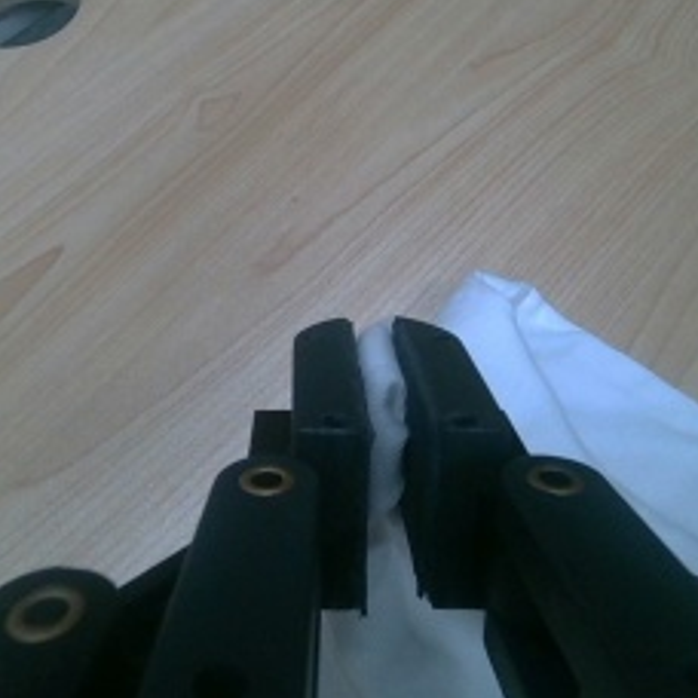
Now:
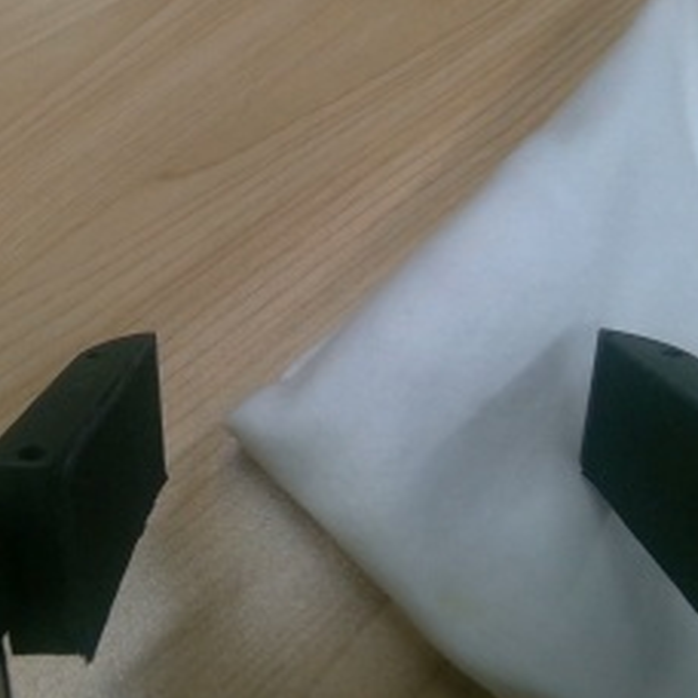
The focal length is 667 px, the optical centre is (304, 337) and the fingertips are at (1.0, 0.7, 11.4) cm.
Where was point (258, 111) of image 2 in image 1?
[103, 408]
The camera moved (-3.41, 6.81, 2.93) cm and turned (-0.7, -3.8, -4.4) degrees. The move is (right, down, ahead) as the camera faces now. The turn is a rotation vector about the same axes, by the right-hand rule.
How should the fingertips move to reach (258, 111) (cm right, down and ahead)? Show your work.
Same point in image 1: (103, 408)
Lens distortion: small
Corrected for the turn = (103, 408) rotated by (0.7, 3.8, 4.4) degrees = (146, 385)
Shift in y = 385 - 111 = 274 px
Pixels from centre = 385 - 337 = 48 px
Depth = (focal length * move down - pixels from centre * move ahead) / shift = (667 * 6.81 - 48 * 2.93) / 274 = (4542.27 - 140.64) / 274 = 4401.63 / 274 = 16.1 cm
Right of the camera = (x - centre x) * depth / focal length = (258 - 304) * 16.1 / 667 = -1.1 cm
Down from the camera = (y - centre y) * depth / focal length = (111 - 337) * 16.1 / 667 = -5.5 cm
From the fingertips = (right, down, depth) - fingertips = (-1.1, -5.5, 16.1) - (1.0, 0.7, 11.4) = (-2.1, -6.2, 4.7) cm
Between the fingers? no
